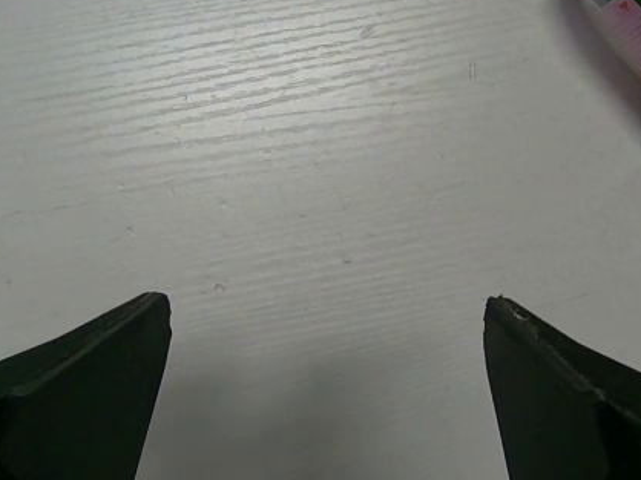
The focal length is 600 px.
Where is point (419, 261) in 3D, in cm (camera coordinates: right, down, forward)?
(4.3, 0.9, 26.1)

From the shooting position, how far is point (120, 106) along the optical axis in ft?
0.796

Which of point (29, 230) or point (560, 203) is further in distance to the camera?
point (560, 203)

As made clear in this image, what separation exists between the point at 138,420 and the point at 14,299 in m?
0.136

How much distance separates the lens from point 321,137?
0.253 meters

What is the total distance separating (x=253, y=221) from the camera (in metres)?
0.251

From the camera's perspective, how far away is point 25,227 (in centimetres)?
24.0

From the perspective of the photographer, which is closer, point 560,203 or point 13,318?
point 13,318

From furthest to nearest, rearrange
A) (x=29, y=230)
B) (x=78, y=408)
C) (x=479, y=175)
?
(x=479, y=175) > (x=29, y=230) > (x=78, y=408)

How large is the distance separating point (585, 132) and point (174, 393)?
0.699ft

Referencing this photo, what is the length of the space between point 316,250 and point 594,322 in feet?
0.439

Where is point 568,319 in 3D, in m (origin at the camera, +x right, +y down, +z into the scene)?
(0.114, 0.037, 0.271)

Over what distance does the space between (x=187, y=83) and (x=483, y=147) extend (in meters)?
0.129

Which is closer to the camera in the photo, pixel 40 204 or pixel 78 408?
pixel 78 408

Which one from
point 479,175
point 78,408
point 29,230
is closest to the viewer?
point 78,408

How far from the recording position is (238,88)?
24.8 centimetres

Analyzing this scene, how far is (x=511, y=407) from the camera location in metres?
0.122

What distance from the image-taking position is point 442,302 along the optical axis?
0.862 ft

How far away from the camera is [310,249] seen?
0.835 ft

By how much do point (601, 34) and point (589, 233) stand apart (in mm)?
87

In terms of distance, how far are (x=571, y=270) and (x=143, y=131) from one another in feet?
0.643

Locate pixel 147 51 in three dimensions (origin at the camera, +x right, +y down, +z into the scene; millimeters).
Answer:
(-69, -75, 243)

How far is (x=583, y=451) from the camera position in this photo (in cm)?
8.3
